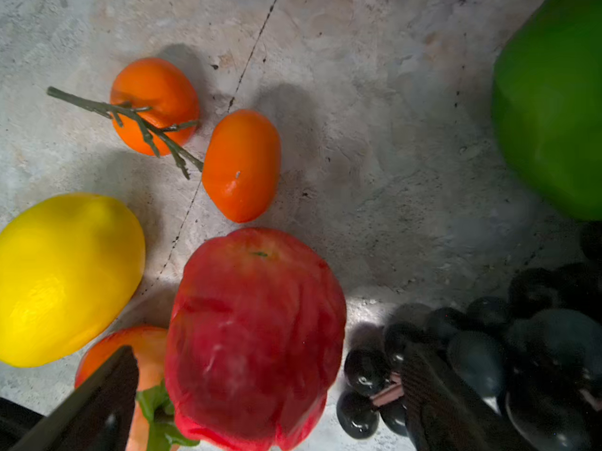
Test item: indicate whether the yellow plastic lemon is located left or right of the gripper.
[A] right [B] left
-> B
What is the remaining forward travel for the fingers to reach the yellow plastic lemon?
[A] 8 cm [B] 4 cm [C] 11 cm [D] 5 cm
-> B
